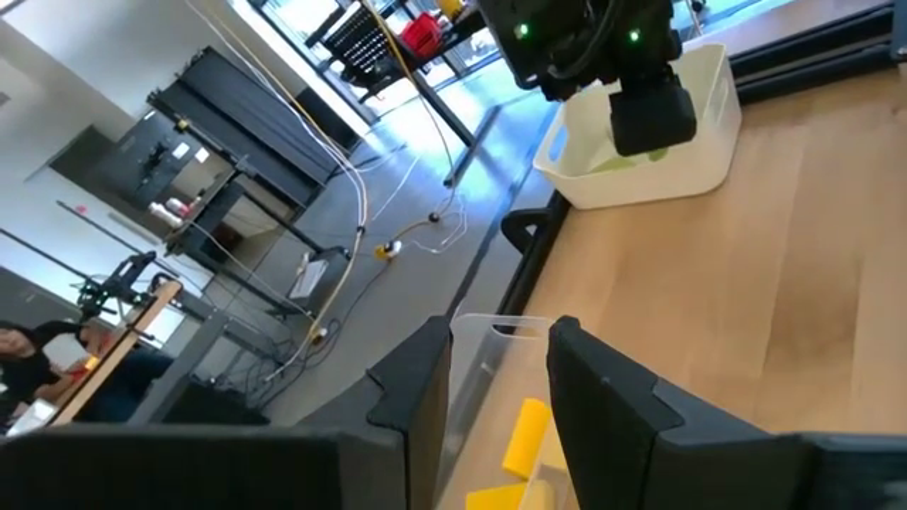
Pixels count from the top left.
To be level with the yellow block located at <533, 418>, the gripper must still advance 0.23m.
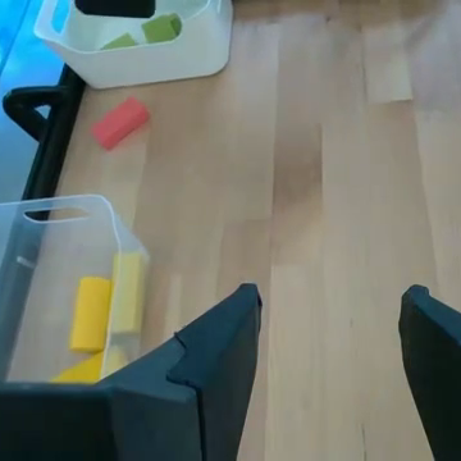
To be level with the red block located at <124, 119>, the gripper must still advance 0.40m.
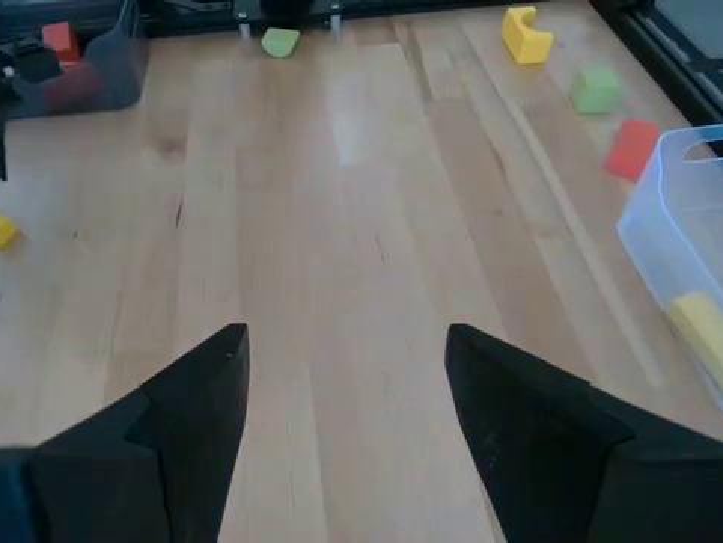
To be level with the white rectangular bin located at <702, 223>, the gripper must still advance 0.29m.
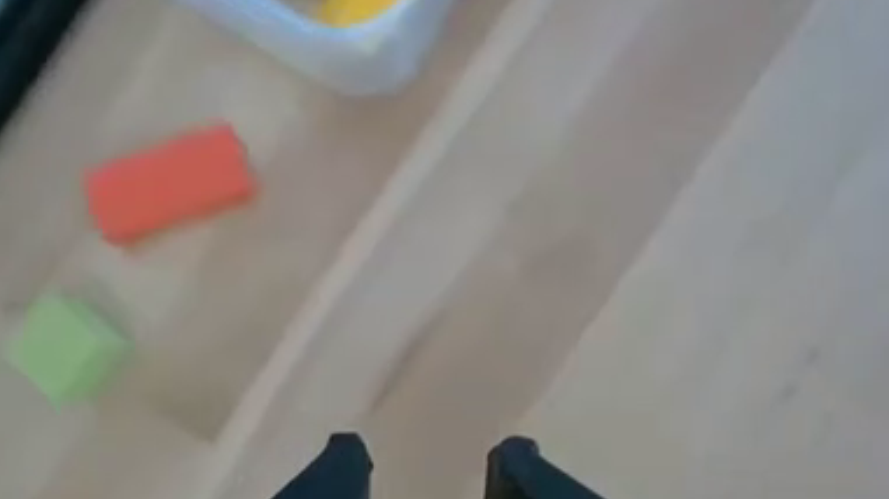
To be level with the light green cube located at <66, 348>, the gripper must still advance 0.18m.
